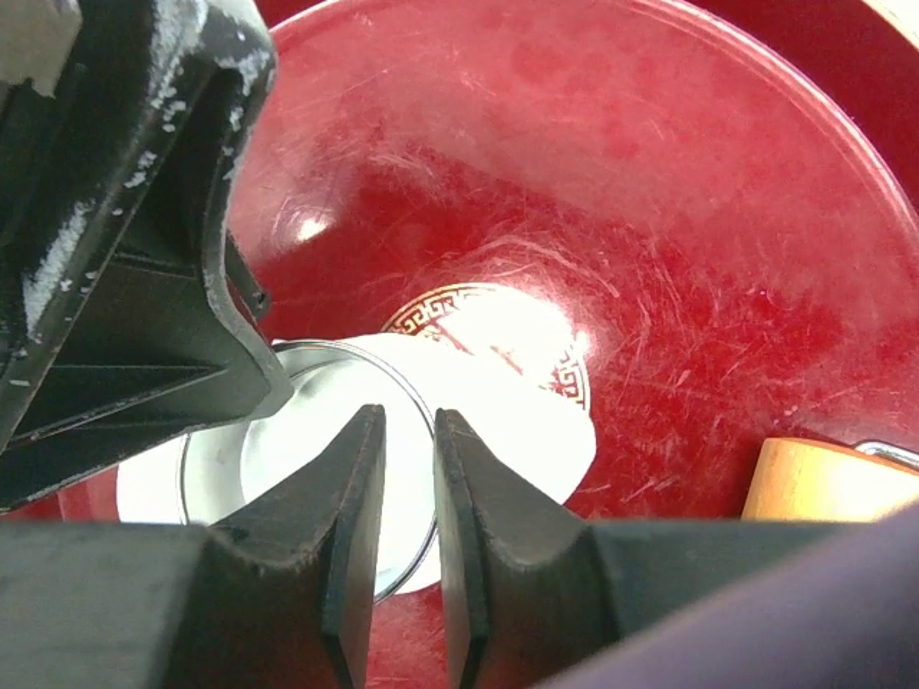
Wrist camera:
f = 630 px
How far do I shift left or right to line up with the wooden rolling pin at (820, 481) in millimetres? Return JSON. Count right as positive. -> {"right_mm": 99}
What is the distance between the camera and the wooden rolling pin at (820, 481) in millimetres? Return JSON. -> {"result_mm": 148}
